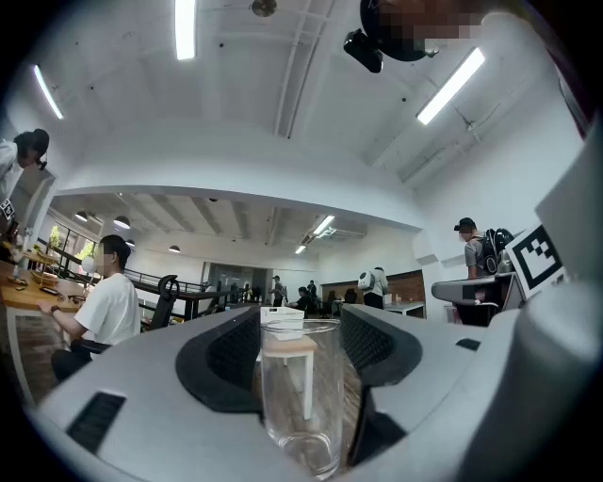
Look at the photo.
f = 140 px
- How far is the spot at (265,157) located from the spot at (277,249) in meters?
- 5.71 meters
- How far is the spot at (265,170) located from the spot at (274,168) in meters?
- 0.14 meters
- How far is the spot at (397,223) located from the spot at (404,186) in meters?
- 1.13 meters
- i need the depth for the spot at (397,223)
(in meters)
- 2.17 meters
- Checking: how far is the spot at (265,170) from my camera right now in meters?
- 1.78 meters
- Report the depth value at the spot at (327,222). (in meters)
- 3.83 meters
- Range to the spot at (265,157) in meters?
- 1.86 meters
